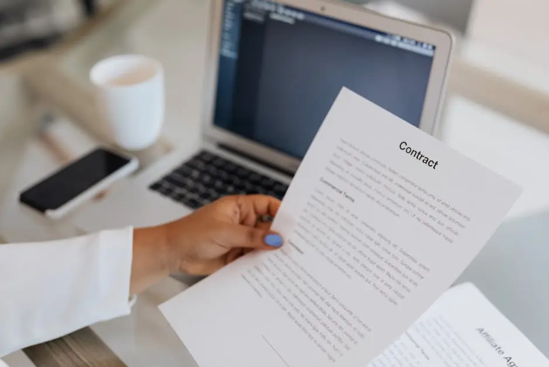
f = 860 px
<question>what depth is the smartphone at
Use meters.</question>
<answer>about 0.899 meters</answer>
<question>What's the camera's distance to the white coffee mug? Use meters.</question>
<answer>about 0.912 meters</answer>
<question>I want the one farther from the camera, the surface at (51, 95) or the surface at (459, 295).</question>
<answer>the surface at (51, 95)</answer>
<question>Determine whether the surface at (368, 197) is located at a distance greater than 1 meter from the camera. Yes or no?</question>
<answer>no</answer>
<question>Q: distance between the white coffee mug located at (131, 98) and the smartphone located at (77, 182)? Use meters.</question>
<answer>about 0.105 meters</answer>
